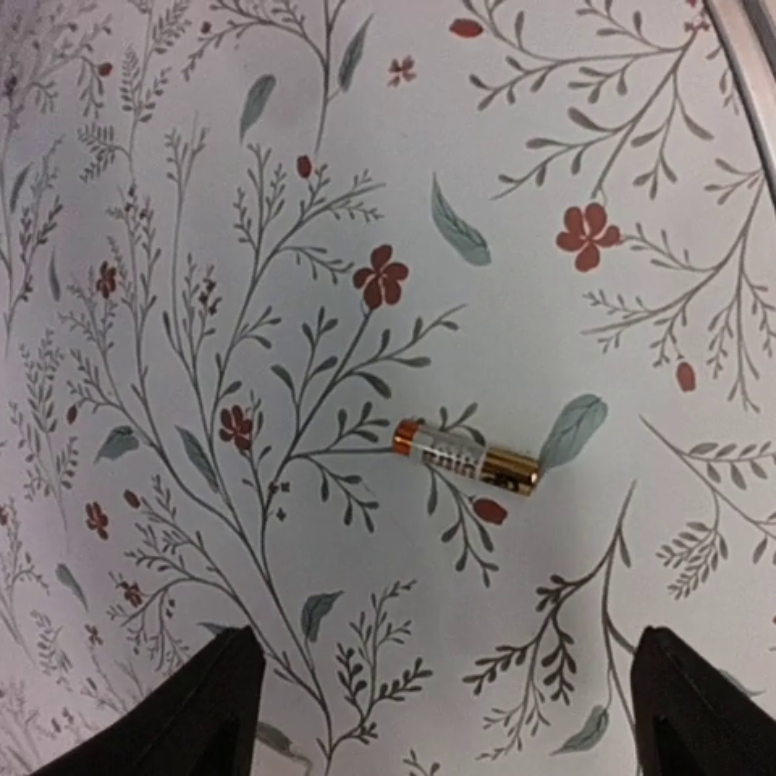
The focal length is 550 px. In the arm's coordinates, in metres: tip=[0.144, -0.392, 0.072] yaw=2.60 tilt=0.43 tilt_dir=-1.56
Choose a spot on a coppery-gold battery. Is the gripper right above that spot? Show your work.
Coppery-gold battery: at (498, 468)
Where the gripper would land: (503, 536)
Gap right in the picture ≈ -0.001 m
Gap up in the picture ≈ 0.023 m
Picture right, in the arm's axes = (cos(yaw), sin(yaw)) = (cos(2.60), sin(2.60)) = (-0.857, 0.516)
Picture up, in the arm's axes = (-sin(yaw), cos(yaw)) = (-0.516, -0.857)
Move = gap right × picture right + gap up × picture up = -0.001 × (-0.857, 0.516) + 0.023 × (-0.516, -0.857) = (-0.011, -0.020) m
Target = tip + move = (0.144, -0.392) + (-0.011, -0.020) = (0.133, -0.412) m
Length of the move = √((-0.011)² + (-0.020)²) = 0.023 m
Lined up (within 0.02 m)? 0.023 ≥ 0.02, so no
